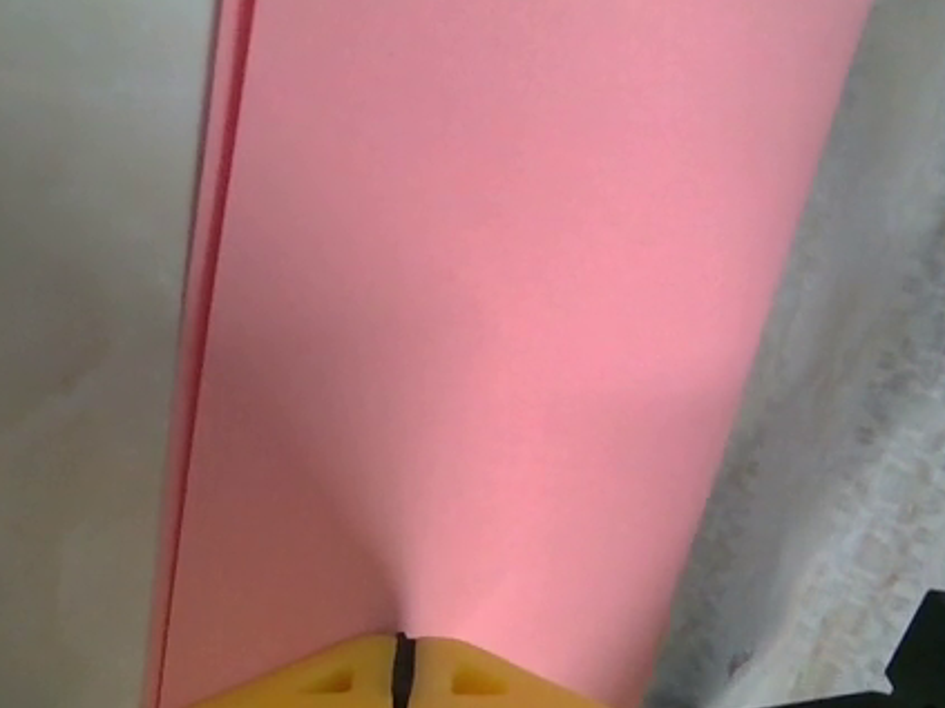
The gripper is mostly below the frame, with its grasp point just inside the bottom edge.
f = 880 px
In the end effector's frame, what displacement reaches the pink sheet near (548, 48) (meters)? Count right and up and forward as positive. (0.011, 0.064, 0.001)
